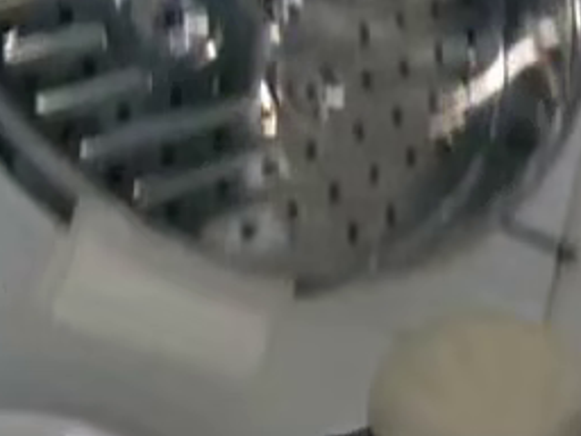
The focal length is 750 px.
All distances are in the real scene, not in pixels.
Operator: How far is the spot at pixel x=516, y=62 to the spot at pixel x=69, y=123? Use a full sentence.
Robot: Going straight from the spot at pixel x=516, y=62 to the spot at pixel x=69, y=123 covers 22.2 centimetres.
Operator: Give the depth of the spot at pixel x=32, y=32 relative to the camera. Use a full sentence.
Robot: The spot at pixel x=32, y=32 appears at a camera distance of 34.4 centimetres.
Operator: Determine the distance from the spot at pixel x=296, y=62 to the spot at pixel x=382, y=69. Use a full sentence.
Robot: A straight line from the spot at pixel x=296, y=62 to the spot at pixel x=382, y=69 would be 4.7 centimetres long.
